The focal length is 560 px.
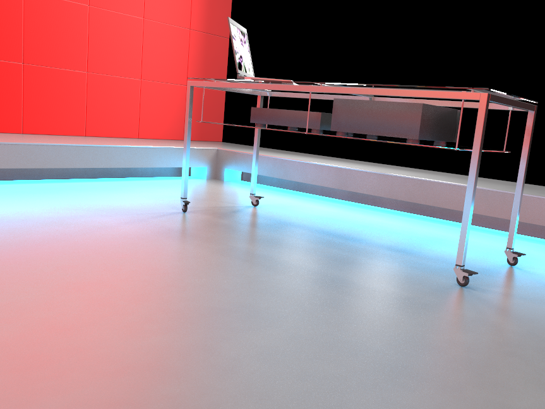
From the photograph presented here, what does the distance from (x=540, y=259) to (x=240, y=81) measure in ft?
5.32

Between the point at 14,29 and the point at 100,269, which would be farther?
the point at 14,29

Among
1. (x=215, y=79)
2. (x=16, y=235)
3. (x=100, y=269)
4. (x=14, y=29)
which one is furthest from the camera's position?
(x=14, y=29)

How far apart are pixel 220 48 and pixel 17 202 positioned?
10.2 feet

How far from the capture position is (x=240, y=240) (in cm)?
240

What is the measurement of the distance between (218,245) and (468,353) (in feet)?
3.87

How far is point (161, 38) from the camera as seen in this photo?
4.92 metres

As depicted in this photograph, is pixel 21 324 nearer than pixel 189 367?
No

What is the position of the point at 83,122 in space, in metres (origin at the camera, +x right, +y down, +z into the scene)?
(-1.50, -0.65, 4.50)

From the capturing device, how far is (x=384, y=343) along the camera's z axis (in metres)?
1.38

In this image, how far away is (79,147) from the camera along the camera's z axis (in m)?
3.64

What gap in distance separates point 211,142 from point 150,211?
2.49 meters

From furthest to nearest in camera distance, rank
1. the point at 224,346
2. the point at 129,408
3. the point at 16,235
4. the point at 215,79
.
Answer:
the point at 215,79, the point at 16,235, the point at 224,346, the point at 129,408

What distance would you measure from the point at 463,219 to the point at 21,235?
1645 millimetres

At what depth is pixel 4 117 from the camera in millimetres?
4051

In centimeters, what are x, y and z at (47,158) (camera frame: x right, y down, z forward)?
(-138, -28, 349)

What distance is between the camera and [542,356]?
1.38 meters

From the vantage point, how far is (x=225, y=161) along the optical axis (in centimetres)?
448

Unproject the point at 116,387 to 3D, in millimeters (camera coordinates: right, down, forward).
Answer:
(-295, 346, 1059)

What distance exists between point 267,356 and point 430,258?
132 cm

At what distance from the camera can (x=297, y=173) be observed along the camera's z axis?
4.00 metres

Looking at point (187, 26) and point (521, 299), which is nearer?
point (521, 299)

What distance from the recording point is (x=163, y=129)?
5.09 m
